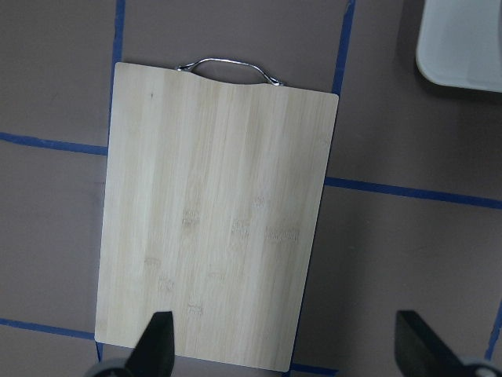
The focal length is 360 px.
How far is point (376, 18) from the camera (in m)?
0.37
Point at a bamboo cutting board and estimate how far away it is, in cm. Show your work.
Pixel: (211, 220)
Endpoints: (186, 356), (227, 83)
Apparent size = √((227 - 186)² + (356 - 83)²) = 276 px
Physical size ≈ 32.5 cm
Distance from the camera = focal length · physical size / apparent size = 360 · 32.5 / 276 = 42.4 cm
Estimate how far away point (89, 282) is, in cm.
44.1
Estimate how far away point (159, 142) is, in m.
0.40
